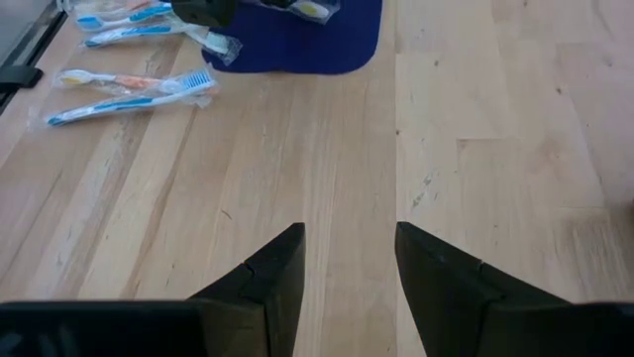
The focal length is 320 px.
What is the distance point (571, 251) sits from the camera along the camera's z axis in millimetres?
208

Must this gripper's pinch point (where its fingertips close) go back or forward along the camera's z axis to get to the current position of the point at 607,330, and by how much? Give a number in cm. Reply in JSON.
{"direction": "back", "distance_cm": 7.3}

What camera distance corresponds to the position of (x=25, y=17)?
0.43 m

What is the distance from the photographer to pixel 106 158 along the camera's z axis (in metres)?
0.30

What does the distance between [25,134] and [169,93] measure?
0.16 meters

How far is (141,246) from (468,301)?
0.25 meters

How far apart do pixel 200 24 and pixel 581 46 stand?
0.34m

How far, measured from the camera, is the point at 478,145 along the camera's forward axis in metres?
0.25

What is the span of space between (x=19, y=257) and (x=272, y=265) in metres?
0.30

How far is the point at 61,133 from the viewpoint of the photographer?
321 mm

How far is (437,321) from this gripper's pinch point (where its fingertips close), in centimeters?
4.0

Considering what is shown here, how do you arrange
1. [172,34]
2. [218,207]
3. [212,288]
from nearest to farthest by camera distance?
[212,288] < [218,207] < [172,34]

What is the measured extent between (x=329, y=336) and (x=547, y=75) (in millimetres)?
276

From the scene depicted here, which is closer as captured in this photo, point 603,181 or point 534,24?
point 603,181

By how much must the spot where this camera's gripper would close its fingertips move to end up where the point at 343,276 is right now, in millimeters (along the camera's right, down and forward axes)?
(7, 47, 111)

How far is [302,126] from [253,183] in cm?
6.7

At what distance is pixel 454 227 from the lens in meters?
0.23

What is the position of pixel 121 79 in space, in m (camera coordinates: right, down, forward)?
(-0.208, -0.106, 0.337)

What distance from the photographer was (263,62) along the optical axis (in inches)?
12.75

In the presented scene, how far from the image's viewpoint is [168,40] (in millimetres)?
365

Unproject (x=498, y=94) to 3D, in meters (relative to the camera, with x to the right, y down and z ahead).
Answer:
(0.153, -0.073, 0.271)

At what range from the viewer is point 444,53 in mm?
300

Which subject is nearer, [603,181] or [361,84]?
[603,181]

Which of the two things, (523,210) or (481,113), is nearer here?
(523,210)

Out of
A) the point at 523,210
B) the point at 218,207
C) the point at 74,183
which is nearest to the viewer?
the point at 523,210

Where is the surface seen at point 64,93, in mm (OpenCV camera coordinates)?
(-277, -95, 348)

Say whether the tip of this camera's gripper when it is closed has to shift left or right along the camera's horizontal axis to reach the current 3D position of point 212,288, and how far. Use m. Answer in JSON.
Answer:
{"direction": "left", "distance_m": 0.031}
